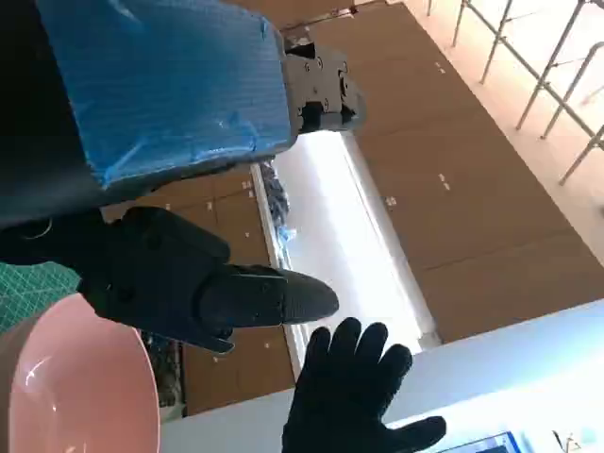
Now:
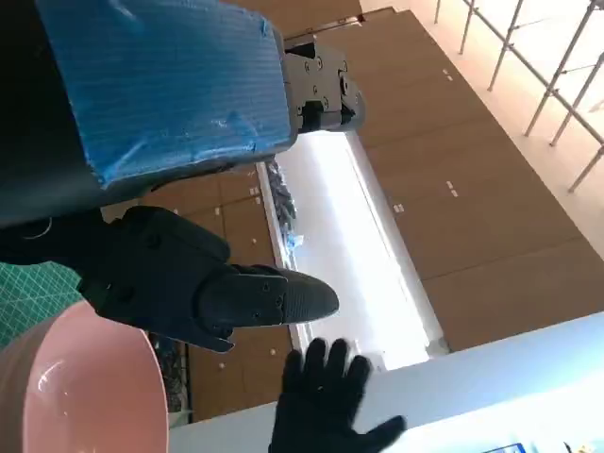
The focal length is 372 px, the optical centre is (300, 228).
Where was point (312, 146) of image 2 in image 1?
[307, 143]
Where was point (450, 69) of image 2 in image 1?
[443, 62]
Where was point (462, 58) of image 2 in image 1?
[455, 51]
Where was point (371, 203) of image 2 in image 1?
[364, 196]
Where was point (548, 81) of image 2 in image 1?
[540, 74]
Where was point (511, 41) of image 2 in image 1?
[503, 34]
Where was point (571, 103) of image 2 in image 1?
[562, 96]
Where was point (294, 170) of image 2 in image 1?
[287, 163]
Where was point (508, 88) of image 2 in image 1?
[500, 81]
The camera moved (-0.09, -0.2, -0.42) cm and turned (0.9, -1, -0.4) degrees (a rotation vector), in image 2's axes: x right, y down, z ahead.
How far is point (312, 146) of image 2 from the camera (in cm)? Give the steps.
Same point in image 1: (307, 143)
Lens distortion: small
Corrected for the turn = (307, 143) rotated by (-0.9, 1, 0.4) degrees = (314, 149)
Parallax in y = 149 - 146 = 3 px, too small to triangulate
Depth ≈ 248.1 cm
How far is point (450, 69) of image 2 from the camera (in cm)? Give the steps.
Same point in image 1: (443, 62)
Lens distortion: small
Corrected for the turn = (443, 62) rotated by (-0.9, 1, 0.4) degrees = (451, 69)
Parallax in x = 451 - 450 = 1 px, too small to triangulate
Depth ≈ 253.7 cm
